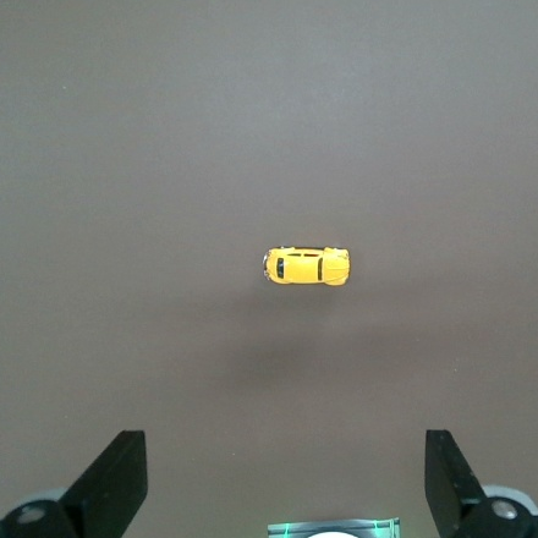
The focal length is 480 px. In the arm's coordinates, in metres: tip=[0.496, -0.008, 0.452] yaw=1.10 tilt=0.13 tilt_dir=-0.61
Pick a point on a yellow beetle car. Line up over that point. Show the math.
Yellow beetle car: at (286, 264)
Where the gripper would land: (314, 228)
Offset right in the image ≈ -0.035 m
Offset up in the image ≈ -0.039 m
Image right, in the arm's axes = (cos(yaw), sin(yaw)) = (cos(1.10), sin(1.10)) = (0.454, 0.891)
Image up, in the arm's axes = (-sin(yaw), cos(yaw)) = (-0.891, 0.454)
Move = offset right × image right + offset up × image up = -0.035 × (0.454, 0.891) + (-0.039) × (-0.891, 0.454) = (0.019, -0.049) m
Goal = tip + move = (0.496, -0.008) + (0.019, -0.049) = (0.515, -0.057) m
Distance to move = √(0.019² + (-0.049)²) = 0.053 m
Already lined up (within 0.02 m)? 0.053 ≥ 0.02, so no
